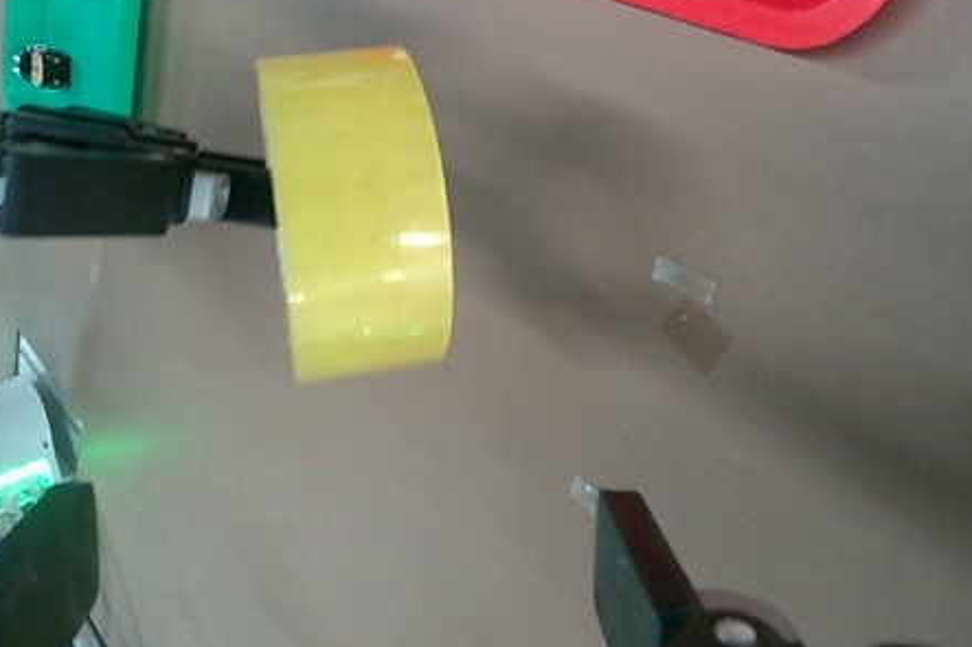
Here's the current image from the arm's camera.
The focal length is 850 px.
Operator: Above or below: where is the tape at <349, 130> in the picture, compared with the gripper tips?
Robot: above
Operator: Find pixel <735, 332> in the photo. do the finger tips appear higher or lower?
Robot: lower
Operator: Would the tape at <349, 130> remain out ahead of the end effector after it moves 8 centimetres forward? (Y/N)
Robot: Y
